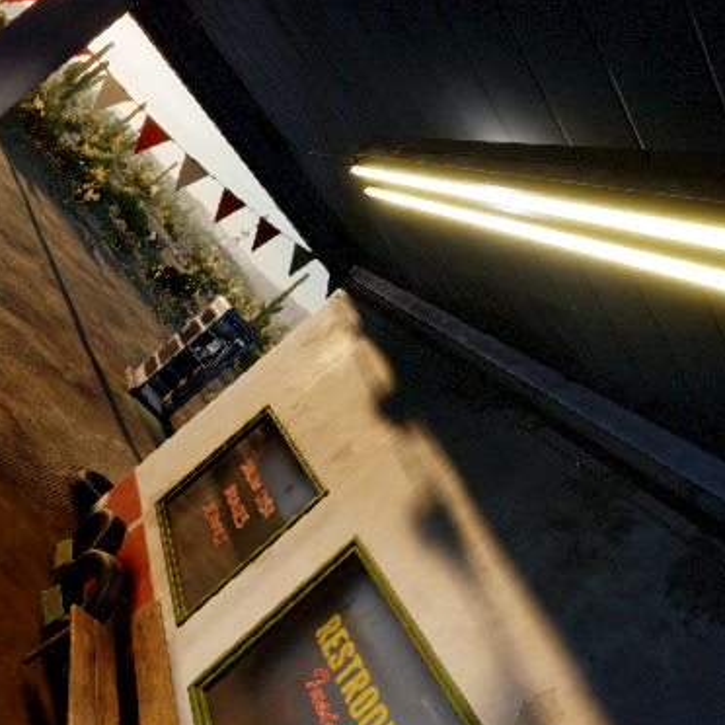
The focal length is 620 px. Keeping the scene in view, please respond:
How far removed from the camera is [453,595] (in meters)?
3.89

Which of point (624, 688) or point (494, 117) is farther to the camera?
point (624, 688)

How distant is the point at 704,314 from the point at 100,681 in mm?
4461

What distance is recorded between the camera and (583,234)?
2.50 metres

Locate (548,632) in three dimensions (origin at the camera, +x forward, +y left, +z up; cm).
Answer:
(345, -93, -137)

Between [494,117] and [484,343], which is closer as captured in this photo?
[494,117]

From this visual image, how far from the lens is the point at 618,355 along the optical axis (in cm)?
341

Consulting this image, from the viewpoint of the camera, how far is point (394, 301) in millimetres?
6191

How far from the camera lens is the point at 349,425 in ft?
18.2

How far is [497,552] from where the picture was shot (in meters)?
3.92

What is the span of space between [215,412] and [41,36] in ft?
16.2

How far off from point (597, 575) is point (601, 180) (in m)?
2.21

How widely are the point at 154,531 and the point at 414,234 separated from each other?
3835 millimetres

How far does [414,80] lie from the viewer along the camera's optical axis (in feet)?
9.42

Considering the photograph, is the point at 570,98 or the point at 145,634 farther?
the point at 145,634

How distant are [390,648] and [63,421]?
6244mm

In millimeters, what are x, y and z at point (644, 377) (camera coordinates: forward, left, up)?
(3366, -1412, -58)

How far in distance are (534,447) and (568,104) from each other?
2.61 metres

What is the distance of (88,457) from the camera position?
27.6 feet

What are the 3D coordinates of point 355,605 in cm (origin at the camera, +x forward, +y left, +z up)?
(428, 7, -158)

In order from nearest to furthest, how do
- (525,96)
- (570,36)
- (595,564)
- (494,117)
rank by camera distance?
1. (570,36)
2. (525,96)
3. (494,117)
4. (595,564)

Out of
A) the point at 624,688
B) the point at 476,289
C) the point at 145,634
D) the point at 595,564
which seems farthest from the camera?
the point at 145,634

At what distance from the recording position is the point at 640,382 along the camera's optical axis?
136 inches
